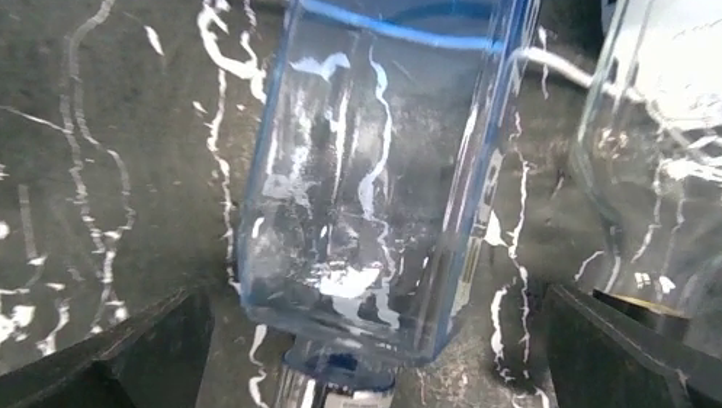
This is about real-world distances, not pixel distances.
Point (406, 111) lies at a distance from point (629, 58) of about 0.067 m.
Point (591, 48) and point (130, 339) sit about 0.193 m from each other.
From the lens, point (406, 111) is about 0.160 m away.
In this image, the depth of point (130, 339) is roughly 0.107 m.
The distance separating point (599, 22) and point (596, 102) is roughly 0.068 m.
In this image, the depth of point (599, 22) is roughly 0.231 m.
